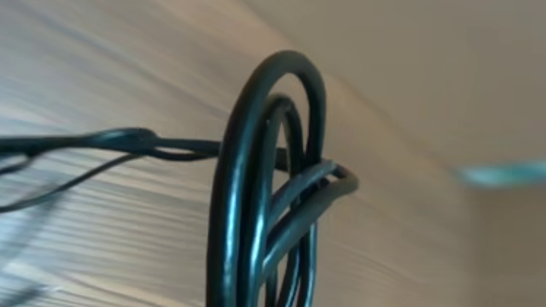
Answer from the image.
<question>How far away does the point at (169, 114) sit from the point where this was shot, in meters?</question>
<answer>Roughly 0.494 meters from the viewpoint.</answer>
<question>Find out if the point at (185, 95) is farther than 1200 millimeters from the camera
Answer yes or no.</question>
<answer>No.</answer>
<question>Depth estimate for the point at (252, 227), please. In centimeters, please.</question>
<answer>That's 9.3 centimeters.</answer>
